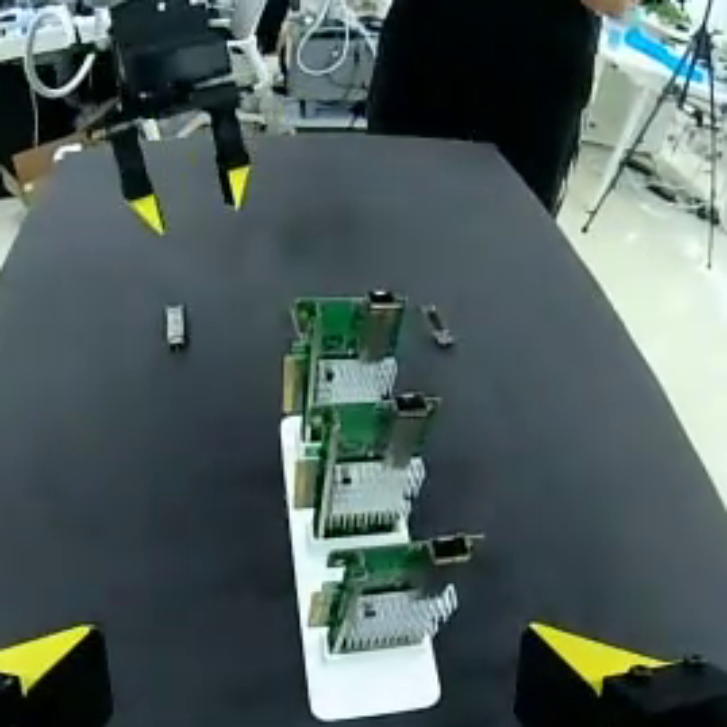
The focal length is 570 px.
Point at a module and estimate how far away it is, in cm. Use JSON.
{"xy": [360, 468], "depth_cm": 29.8}
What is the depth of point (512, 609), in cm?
35.9
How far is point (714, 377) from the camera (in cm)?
169.3
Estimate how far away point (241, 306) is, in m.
0.522
